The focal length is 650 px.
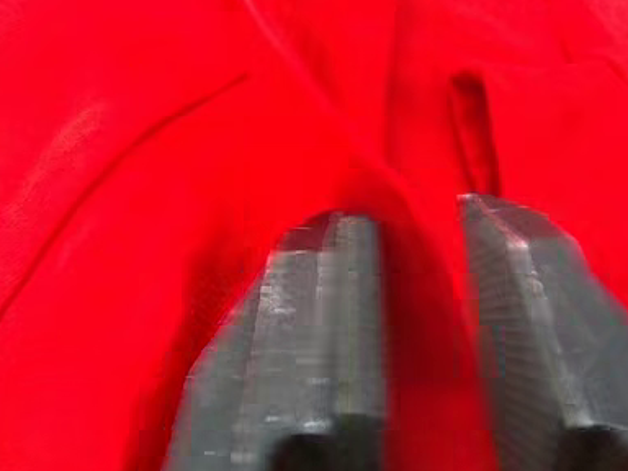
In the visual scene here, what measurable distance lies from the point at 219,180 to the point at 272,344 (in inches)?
1.82

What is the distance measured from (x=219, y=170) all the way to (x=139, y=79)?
0.068ft

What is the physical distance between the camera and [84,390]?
0.09m

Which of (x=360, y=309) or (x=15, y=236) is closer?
(x=360, y=309)

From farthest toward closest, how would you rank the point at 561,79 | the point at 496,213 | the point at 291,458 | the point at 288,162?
the point at 561,79 → the point at 288,162 → the point at 496,213 → the point at 291,458

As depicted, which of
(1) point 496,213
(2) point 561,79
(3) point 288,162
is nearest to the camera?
(1) point 496,213

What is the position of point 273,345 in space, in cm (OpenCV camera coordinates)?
(-0.4, 1.1, 6.4)

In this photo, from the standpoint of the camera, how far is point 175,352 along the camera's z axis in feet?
0.30

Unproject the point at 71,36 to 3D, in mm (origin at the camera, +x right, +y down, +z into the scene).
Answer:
(-40, -33, 106)

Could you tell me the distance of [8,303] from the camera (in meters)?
0.09

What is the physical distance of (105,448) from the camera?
0.271 feet

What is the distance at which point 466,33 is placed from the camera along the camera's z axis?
0.487 ft

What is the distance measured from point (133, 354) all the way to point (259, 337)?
30mm

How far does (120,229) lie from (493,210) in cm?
5.4

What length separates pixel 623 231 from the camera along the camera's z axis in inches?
5.44

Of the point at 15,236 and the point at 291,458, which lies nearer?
the point at 291,458

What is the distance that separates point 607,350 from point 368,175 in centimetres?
4.7

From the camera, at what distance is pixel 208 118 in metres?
0.11

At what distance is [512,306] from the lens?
71 mm

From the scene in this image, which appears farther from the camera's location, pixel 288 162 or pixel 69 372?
pixel 288 162

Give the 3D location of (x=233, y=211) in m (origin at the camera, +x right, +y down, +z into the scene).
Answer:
(-0.013, -0.004, 0.103)

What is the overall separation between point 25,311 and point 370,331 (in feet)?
0.16

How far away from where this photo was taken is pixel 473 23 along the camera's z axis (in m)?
0.15
